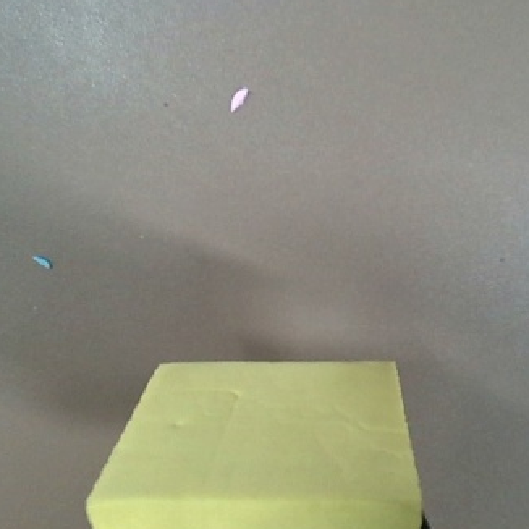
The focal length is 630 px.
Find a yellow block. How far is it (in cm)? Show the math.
Pixel: (253, 505)
Edge pixels: (91, 520), (419, 520)
Size in pixels = 419 - 91 = 328 px
Physical size ≈ 6.2 cm
Depth = focal length · physical size / size in pixels = 630 · 6.2 / 328 = 11.9 cm
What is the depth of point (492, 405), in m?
0.24
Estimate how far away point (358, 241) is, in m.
0.23
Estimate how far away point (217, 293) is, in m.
0.23
